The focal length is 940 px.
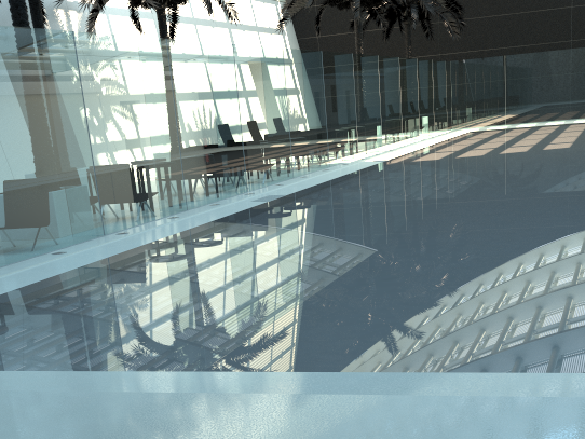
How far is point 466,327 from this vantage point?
21.3ft

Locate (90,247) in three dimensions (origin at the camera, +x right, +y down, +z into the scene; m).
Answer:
(-2.63, 0.37, 12.55)

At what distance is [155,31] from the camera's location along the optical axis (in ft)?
103

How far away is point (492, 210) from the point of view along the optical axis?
509 inches

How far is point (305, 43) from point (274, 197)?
90.6 feet

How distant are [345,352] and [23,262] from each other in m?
6.60

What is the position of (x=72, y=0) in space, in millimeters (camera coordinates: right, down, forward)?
(-5774, -5537, 27045)

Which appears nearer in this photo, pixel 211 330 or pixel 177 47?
pixel 211 330

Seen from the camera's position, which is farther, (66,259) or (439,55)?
(439,55)

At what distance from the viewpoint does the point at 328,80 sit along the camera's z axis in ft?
80.6

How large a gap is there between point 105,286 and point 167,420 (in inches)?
195

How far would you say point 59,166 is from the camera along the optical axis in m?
12.8

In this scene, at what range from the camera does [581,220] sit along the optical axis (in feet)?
36.9

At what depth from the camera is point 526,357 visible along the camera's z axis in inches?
220

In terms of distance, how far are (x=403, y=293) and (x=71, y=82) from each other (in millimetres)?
7016

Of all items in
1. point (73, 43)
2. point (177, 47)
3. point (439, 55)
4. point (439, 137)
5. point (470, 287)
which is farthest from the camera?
point (439, 55)

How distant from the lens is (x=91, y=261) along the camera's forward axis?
11.5 m

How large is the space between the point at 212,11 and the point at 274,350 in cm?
1941

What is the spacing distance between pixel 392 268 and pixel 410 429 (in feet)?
16.0

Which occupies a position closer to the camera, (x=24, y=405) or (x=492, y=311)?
(x=24, y=405)

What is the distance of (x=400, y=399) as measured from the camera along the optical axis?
4.83 metres

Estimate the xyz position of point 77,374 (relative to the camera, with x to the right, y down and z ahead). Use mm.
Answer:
(-1405, 988, 6090)

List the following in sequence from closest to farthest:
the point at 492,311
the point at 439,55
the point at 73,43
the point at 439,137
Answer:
the point at 492,311 < the point at 73,43 < the point at 439,137 < the point at 439,55
